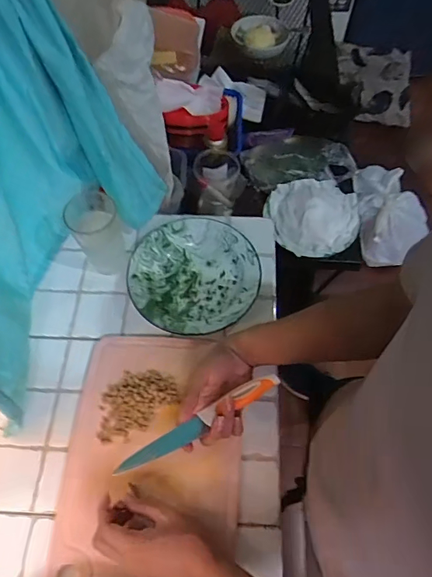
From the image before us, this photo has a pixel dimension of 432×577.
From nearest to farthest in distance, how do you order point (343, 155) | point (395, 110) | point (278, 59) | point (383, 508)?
point (383, 508)
point (343, 155)
point (278, 59)
point (395, 110)

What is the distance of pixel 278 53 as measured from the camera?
1.21 m

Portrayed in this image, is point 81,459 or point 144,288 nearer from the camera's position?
point 81,459

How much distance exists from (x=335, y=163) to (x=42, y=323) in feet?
2.42

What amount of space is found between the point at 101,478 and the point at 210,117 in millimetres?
752

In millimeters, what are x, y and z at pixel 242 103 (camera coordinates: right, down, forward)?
(69, -475, 1126)

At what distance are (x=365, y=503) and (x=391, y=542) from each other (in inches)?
1.53

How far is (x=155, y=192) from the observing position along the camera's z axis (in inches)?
30.19

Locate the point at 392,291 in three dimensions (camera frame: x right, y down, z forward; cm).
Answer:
(23.3, 0.5, 57.7)

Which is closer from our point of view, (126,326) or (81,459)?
(81,459)

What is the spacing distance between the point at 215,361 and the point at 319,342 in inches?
5.81

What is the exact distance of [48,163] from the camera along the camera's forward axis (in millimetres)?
657

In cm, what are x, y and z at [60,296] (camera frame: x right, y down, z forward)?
(-25.9, 1.4, 72.8)

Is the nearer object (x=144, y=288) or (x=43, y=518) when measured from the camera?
(x=43, y=518)

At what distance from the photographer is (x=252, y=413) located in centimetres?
64.2

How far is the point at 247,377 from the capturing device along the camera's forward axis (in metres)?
0.62

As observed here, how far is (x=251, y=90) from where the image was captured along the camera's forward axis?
3.727 feet

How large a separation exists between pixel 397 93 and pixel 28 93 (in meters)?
1.41

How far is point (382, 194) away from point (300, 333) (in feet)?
2.83

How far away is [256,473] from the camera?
1.982 feet

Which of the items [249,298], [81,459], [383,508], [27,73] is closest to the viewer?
[383,508]

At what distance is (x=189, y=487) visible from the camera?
599mm

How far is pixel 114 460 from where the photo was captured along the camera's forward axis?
1.974ft
